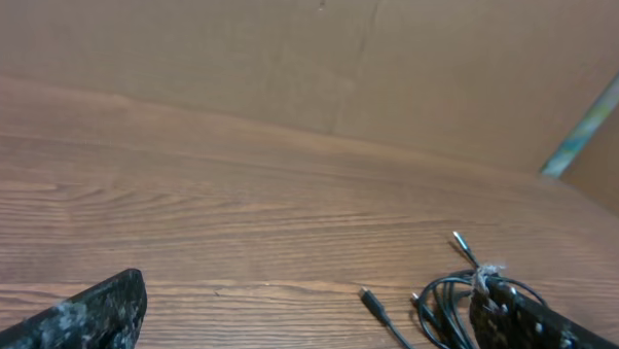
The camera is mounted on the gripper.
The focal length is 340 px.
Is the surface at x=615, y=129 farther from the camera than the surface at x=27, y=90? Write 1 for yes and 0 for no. 1
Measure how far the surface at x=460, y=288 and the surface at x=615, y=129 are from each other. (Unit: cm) Looks like 82.6 cm.
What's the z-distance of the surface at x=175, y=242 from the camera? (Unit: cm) Roughly 32.2 cm.
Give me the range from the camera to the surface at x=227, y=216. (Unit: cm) About 37.7 cm from the camera.
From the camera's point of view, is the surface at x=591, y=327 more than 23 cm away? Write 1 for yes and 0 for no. 1
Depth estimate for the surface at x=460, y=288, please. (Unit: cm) Its depth is about 39.5 cm.
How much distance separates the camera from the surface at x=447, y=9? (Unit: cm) Maybe 61.9 cm.
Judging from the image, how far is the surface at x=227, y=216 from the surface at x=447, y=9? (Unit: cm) About 55.7 cm.
